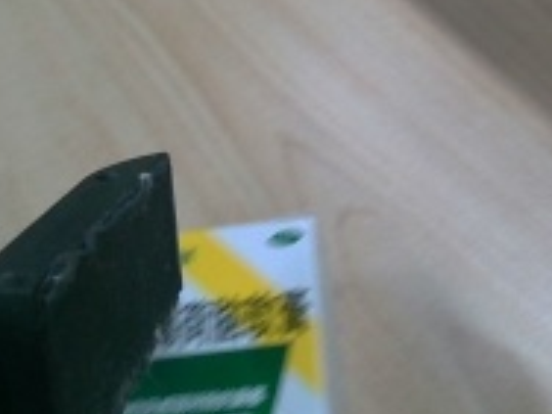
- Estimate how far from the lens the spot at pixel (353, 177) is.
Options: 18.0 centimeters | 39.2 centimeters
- 18.0 centimeters
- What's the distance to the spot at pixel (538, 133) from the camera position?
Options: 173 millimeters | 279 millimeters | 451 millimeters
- 173 millimeters
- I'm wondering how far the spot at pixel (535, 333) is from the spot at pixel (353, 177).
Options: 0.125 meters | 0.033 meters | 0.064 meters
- 0.064 meters
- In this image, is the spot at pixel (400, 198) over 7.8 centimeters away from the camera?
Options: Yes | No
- Yes
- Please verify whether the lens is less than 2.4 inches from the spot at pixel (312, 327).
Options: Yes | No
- No
